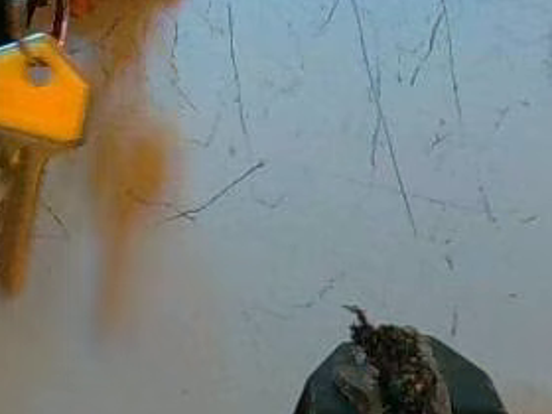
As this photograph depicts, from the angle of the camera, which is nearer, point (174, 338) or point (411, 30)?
point (411, 30)

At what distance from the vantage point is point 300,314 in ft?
0.492

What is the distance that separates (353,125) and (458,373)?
6.4 centimetres

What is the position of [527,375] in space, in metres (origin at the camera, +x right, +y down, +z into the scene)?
(0.043, 0.028, 0.132)

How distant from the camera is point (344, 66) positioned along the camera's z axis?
0.144 m

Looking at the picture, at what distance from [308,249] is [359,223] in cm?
1.1

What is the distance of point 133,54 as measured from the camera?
0.160 meters

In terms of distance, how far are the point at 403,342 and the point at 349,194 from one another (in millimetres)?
52

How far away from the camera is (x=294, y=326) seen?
150 mm

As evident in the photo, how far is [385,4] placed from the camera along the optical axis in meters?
0.140

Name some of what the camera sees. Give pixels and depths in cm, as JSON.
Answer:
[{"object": "yellow-headed key", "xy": [28, 95], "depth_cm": 13.6}]

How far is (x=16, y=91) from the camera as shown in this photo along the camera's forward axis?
13.5 cm

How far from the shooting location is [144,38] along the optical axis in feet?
0.522

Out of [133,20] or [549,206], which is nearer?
[549,206]

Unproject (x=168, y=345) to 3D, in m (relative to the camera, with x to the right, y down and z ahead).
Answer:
(-0.022, 0.028, 0.162)

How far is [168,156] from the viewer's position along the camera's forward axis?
159 millimetres

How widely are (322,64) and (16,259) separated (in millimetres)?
81
